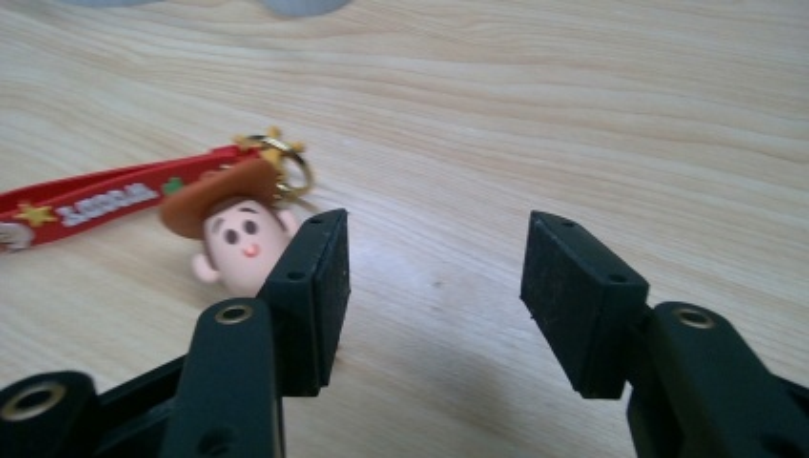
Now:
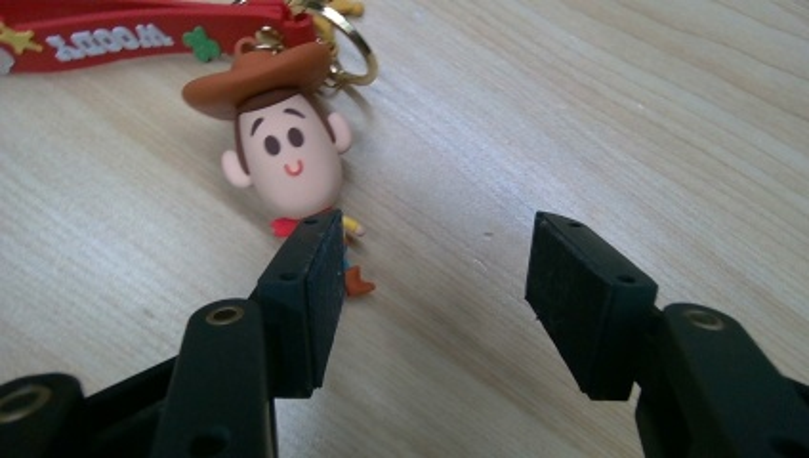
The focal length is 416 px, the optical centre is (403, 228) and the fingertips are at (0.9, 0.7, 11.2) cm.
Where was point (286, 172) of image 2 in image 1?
[245, 254]
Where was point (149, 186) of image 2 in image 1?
[135, 309]
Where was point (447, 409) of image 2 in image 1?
out of view
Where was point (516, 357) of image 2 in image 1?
[493, 391]
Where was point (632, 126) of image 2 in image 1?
[538, 175]
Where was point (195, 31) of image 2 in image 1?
[172, 181]
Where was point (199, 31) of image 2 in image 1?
[176, 181]
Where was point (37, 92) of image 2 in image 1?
[47, 257]
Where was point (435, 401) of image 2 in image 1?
[422, 455]
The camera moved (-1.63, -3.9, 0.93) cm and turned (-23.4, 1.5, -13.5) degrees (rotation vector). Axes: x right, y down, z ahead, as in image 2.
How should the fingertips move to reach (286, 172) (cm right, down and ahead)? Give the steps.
In image 1: (245, 254)
Lens distortion: small
Without the rotation = (245, 254) rotated by (23.4, -1.5, 13.5) degrees = (238, 35)
Disparity in y = 35 - 172 = -137 px
Pixels from centre = 35 - 228 = -193 px
Depth = (focal length * move down - pixels from centre * move ahead) / disparity = (416 * (-3.9) - (-193) * 0.93) / (-137) = (-1622.4 - (-179.49)) / (-137) = -1442.91 / (-137) = 10.5 cm
Right of the camera = (x - centre x) * depth / focal length = (286 - 403) * 10.5 / 416 = -3.0 cm
Down from the camera = (y - centre y) * depth / focal length = (172 - 228) * 10.5 / 416 = -1.4 cm
Offset = (right, down, depth) - fingertips = (-3.0, -1.4, 10.5) - (0.9, 0.7, 11.2) = (-3.9, -2.1, -0.7) cm
Would closing now pinch that exact spot? no
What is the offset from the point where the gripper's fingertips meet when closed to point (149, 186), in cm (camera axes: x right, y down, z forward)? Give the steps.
In image 1: (135, 309)
Lens distortion: small
Without the rotation = (135, 309) rotated by (23.4, -1.5, 13.5) degrees = (118, 67)
Disparity in y = 67 - 186 = -119 px
Pixels from centre = 67 - 228 = -161 px
Depth = (focal length * move down - pixels from centre * move ahead) / disparity = (416 * (-3.9) - (-161) * 0.93) / (-119) = (-1622.4 - (-149.73)) / (-119) = -1472.67 / (-119) = 12.4 cm
Right of the camera = (x - centre x) * depth / focal length = (149 - 403) * 12.4 / 416 = -7.6 cm
Down from the camera = (y - centre y) * depth / focal length = (186 - 228) * 12.4 / 416 = -1.3 cm
Offset = (right, down, depth) - fingertips = (-7.6, -1.3, 12.4) - (0.9, 0.7, 11.2) = (-8.5, -2.0, 1.2) cm
Would closing now pinch that exact spot? no
